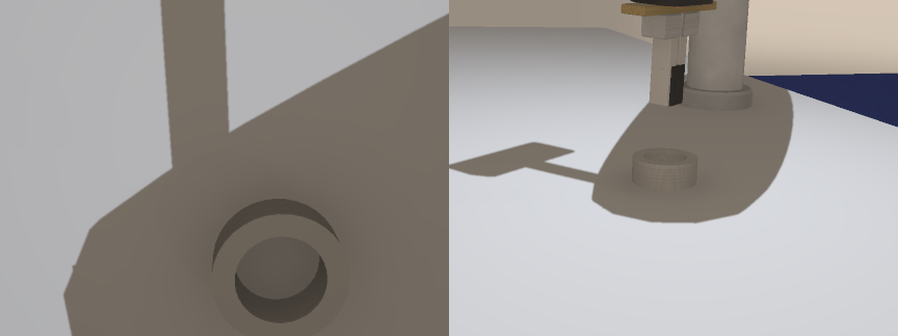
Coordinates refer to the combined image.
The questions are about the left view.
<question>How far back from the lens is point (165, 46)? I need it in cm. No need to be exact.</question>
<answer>About 20 centimeters.</answer>
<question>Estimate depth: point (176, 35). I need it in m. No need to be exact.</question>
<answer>Estimated at 0.20 meters.</answer>
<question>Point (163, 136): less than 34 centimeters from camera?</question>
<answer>yep</answer>
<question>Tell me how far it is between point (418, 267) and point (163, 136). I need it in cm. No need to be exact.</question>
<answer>I get 11 centimeters.</answer>
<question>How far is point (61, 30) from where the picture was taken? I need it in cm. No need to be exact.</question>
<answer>Roughly 20 centimeters.</answer>
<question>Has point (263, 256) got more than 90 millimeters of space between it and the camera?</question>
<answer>yep</answer>
